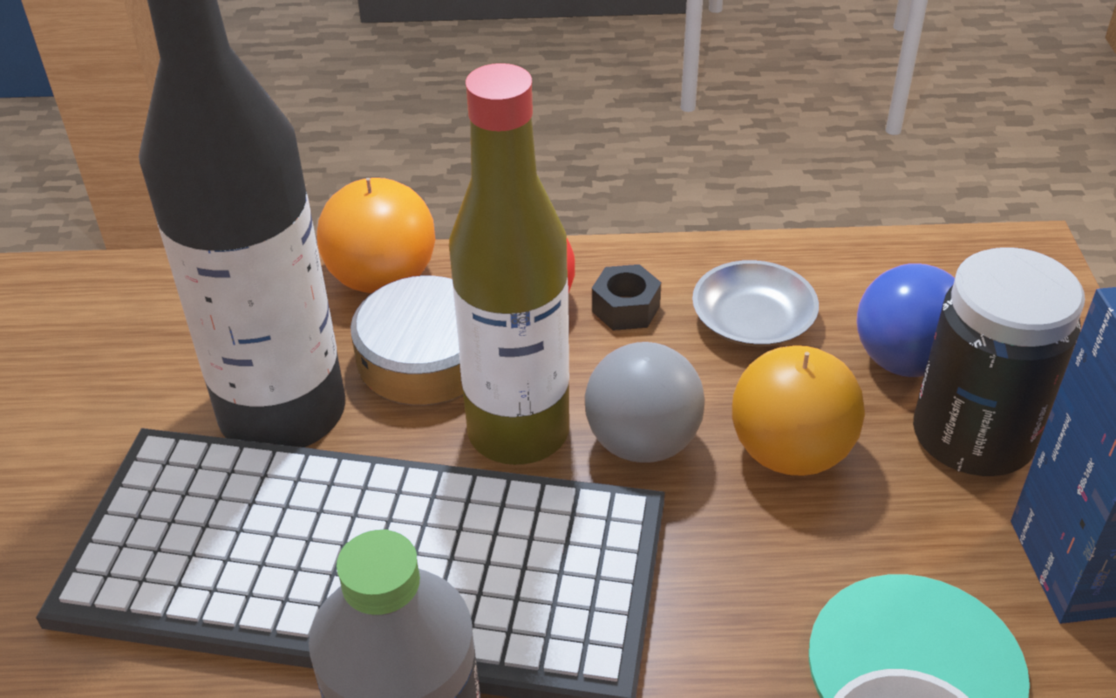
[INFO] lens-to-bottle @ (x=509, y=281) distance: 617 millimetres
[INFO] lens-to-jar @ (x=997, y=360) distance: 635 millimetres
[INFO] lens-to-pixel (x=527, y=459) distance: 709 millimetres
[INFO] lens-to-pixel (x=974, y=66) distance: 2464 millimetres
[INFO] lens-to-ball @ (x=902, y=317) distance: 714 millimetres
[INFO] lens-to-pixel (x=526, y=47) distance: 2545 millimetres
